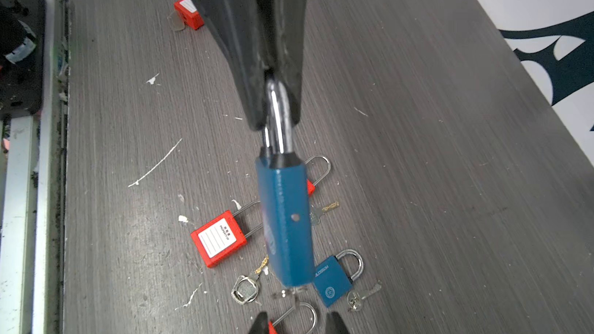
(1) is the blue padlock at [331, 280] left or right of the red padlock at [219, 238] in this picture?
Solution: right
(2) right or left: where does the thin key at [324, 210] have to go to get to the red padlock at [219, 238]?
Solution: left
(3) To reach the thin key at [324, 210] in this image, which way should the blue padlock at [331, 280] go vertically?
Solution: up
